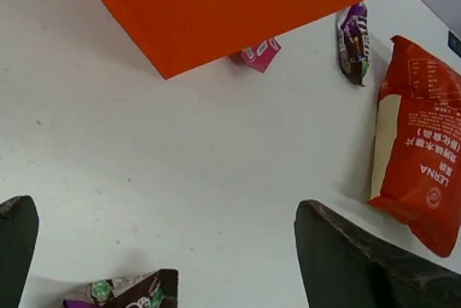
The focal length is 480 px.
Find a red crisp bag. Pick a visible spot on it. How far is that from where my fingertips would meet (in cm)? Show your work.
Where the fingertips would meet: pixel (163, 209), depth: about 14.9 cm
Red crisp bag: pixel (424, 123), depth: about 60.0 cm
Ahead = object depth - fingertip depth = 60.0 - 14.9 = 45.1 cm
Right of the fingertips: about 31.6 cm
Down from the fingertips: about -5.7 cm
Distance = sqrt(ahead^2 + right^2 + down^2) = sqrt(45.1^2 + 31.6^2 + (-5.7)^2) = 55.4 cm
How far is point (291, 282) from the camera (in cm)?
53.8
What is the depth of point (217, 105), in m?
0.499
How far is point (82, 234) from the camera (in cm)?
39.7
